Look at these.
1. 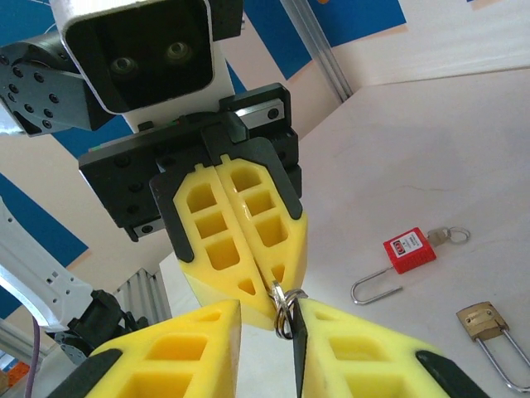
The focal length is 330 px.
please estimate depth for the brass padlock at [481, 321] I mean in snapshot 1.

About 10.7 inches

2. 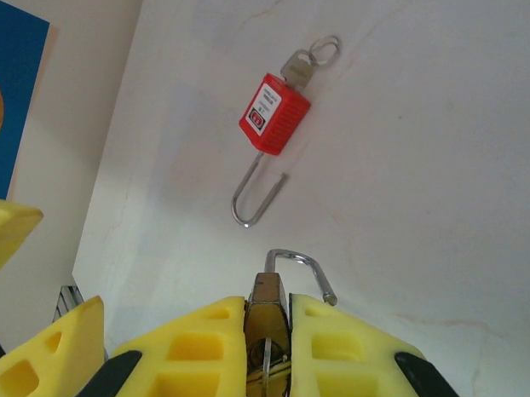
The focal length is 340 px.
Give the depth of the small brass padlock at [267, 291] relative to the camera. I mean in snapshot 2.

About 3.6 inches

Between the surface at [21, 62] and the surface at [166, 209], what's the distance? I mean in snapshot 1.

About 6.3 inches

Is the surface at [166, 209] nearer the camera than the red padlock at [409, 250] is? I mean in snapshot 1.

Yes

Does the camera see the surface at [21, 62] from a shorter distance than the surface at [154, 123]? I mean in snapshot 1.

No

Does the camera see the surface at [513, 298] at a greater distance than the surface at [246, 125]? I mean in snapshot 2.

No

